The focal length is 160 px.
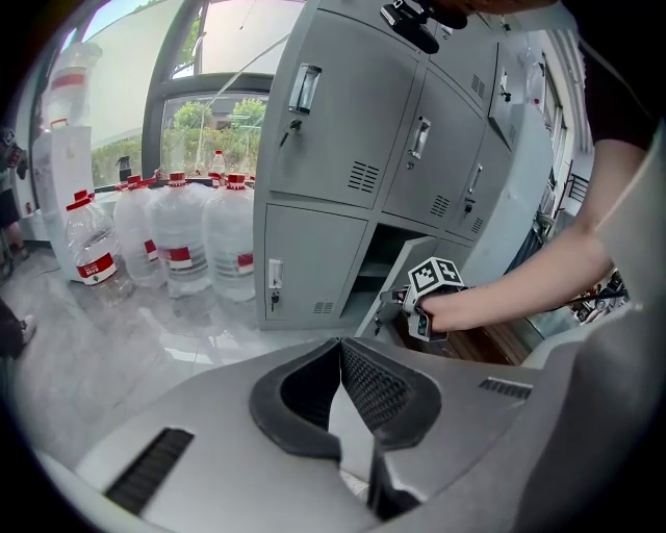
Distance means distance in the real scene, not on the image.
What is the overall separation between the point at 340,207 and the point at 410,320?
11.96 inches

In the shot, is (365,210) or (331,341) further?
(365,210)

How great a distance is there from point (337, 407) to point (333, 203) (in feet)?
2.055

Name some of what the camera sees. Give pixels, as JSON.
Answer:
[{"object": "grey lockers", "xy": [344, 115]}]

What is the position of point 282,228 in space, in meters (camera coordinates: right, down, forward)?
(-0.127, -0.088, 0.360)

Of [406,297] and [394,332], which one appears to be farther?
[394,332]

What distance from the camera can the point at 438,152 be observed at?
12.91 inches

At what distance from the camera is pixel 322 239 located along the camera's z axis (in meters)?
0.404

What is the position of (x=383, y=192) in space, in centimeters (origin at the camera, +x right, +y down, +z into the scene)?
(12.1, -18.5, 36.6)

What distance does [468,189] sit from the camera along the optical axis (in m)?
0.413

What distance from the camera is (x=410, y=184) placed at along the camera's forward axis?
36.8 centimetres

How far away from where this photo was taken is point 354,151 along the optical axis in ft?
0.961

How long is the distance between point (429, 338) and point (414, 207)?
1.143 ft

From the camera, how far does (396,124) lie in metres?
0.272

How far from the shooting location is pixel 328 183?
0.322 metres

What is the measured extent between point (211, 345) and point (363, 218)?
676mm

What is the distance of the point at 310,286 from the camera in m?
0.492

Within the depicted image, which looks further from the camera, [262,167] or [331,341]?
[262,167]
